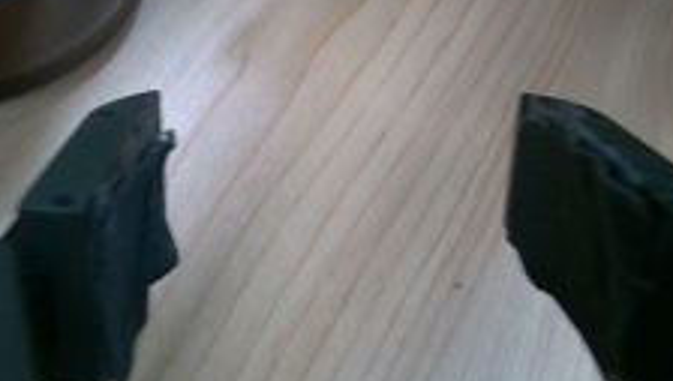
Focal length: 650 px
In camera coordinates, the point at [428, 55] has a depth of 0.197 meters.
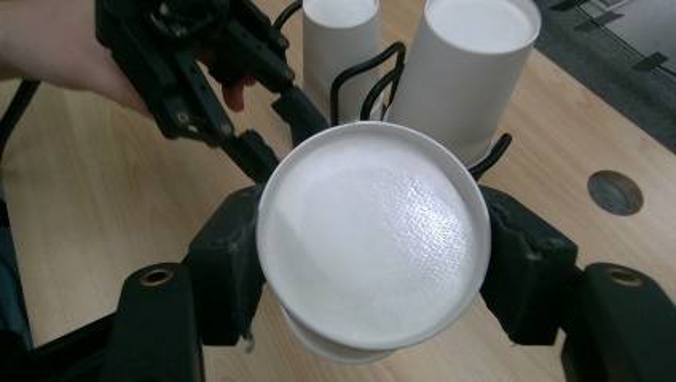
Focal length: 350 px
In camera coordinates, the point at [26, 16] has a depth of 0.192 meters.
